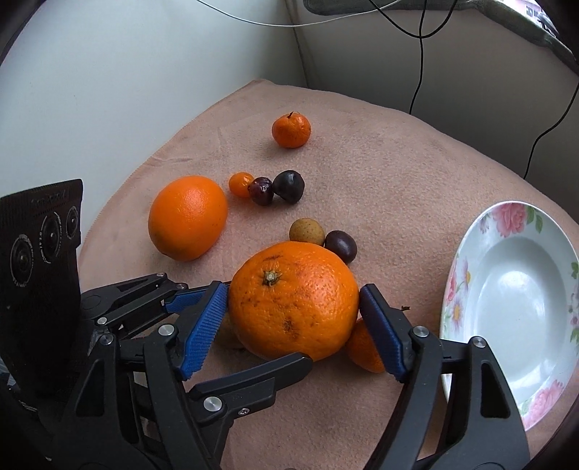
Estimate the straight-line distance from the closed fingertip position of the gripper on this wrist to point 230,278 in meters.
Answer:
0.060

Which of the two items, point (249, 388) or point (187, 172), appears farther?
point (187, 172)

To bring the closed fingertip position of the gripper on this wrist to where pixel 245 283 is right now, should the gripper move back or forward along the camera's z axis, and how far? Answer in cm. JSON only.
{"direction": "back", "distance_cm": 2.2}

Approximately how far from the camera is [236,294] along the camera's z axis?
4.18 inches

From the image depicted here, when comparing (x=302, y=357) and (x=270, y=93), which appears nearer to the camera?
(x=302, y=357)

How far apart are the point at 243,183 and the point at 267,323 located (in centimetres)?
13.6

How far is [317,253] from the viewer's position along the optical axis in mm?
112

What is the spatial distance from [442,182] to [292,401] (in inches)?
8.33

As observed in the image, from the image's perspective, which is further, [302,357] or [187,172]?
[187,172]

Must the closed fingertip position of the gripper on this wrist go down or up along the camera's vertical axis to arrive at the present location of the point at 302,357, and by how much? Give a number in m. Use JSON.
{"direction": "down", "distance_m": 0.018}

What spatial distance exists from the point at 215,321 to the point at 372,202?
0.477ft

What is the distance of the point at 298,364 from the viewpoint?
82 mm

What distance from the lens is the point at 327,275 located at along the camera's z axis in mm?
103

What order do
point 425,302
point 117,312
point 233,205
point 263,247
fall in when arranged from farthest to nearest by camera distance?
point 233,205 → point 263,247 → point 425,302 → point 117,312

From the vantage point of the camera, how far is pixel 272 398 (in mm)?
68

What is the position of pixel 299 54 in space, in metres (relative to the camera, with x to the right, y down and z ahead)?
(0.018, -0.387, 0.386)

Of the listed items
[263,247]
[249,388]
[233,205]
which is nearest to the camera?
[249,388]

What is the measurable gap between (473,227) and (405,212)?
0.061 metres

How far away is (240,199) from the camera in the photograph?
209 millimetres

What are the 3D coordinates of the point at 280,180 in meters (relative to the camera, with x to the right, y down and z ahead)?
(-0.008, -0.040, 0.180)

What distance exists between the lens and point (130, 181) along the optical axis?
0.894 ft

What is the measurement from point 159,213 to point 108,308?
0.264 feet

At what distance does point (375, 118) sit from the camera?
0.224m

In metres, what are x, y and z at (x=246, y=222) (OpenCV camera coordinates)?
(-0.039, -0.005, 0.195)

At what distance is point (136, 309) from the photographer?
0.332ft

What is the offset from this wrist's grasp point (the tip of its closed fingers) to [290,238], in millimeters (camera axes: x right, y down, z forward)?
(-2, -29, 34)
